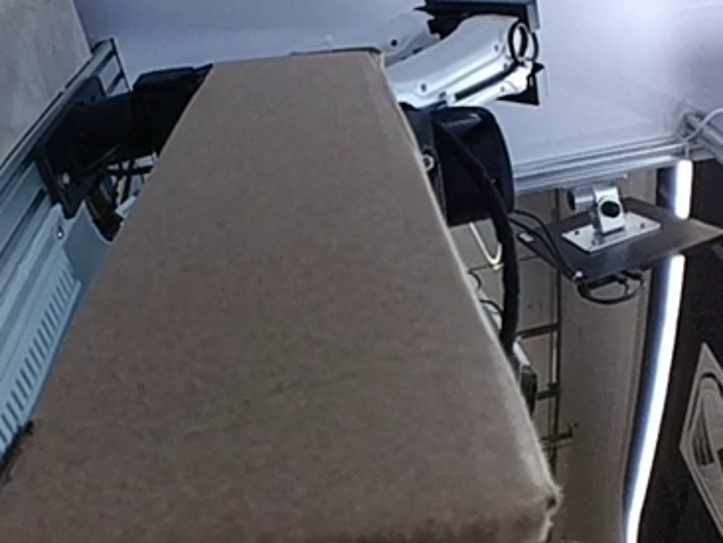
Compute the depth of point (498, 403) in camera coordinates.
The depth is 6.2 cm.
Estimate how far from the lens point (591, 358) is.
Around 480.3 cm.
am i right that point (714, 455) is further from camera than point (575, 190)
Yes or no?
yes
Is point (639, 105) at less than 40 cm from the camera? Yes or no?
no
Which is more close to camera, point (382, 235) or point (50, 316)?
That's point (382, 235).
